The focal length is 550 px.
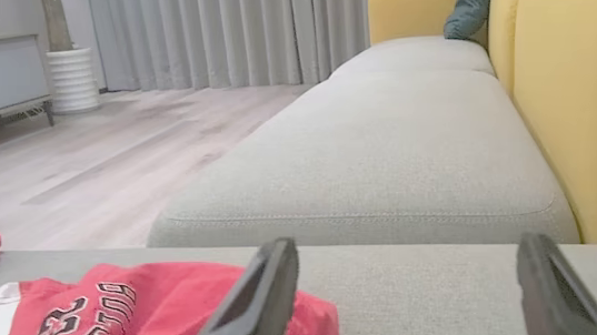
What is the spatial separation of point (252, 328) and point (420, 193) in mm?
604

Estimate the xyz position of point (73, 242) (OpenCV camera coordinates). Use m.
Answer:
(-0.602, 0.209, 1.608)

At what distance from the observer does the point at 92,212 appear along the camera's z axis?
1.828 m

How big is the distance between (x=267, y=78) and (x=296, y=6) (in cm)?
55.0

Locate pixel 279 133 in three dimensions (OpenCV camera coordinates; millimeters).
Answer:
(-30, -59, 994)

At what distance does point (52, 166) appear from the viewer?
8.016 ft

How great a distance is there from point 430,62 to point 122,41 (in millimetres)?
3076

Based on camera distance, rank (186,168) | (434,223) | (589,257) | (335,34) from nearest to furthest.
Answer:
(589,257) < (434,223) < (186,168) < (335,34)

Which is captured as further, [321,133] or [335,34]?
[335,34]

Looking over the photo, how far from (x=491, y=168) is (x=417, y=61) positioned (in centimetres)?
115.6

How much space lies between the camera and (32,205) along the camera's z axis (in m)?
1.965

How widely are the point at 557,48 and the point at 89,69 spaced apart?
10.925 feet

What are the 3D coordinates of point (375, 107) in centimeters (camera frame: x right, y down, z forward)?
(15.7, -12.4, 111.9)

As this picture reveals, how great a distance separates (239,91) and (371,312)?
11.906 ft

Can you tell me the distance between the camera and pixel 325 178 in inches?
29.17

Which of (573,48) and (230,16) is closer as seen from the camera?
(573,48)

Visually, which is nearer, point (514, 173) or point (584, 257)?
point (584, 257)

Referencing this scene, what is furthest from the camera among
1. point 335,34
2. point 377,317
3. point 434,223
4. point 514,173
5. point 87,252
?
point 335,34

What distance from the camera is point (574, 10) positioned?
740 mm

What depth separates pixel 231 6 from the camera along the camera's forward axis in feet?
13.255

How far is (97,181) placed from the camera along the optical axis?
2.174m

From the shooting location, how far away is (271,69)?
4099 millimetres

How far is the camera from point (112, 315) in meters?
0.307
